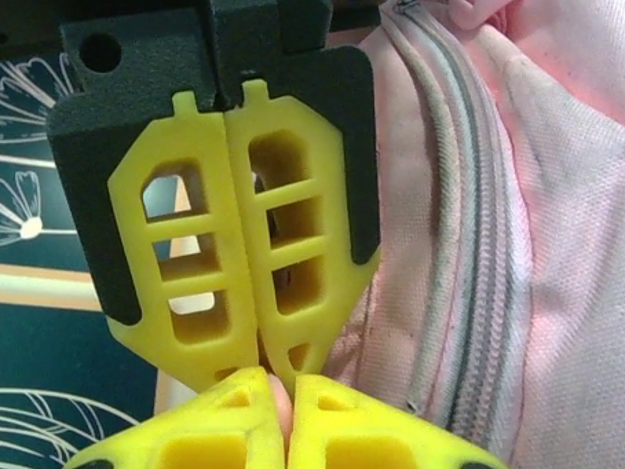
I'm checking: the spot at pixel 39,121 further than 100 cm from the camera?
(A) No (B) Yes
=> (A) No
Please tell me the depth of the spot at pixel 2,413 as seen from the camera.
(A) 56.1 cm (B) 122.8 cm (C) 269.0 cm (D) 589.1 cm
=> (A) 56.1 cm
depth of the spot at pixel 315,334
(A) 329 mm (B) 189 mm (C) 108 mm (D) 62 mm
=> (C) 108 mm
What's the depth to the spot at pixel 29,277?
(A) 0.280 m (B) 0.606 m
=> (B) 0.606 m
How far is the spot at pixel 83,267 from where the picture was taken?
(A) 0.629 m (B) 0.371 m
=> (A) 0.629 m
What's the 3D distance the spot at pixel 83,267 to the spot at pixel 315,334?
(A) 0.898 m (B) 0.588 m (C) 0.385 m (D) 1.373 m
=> (B) 0.588 m
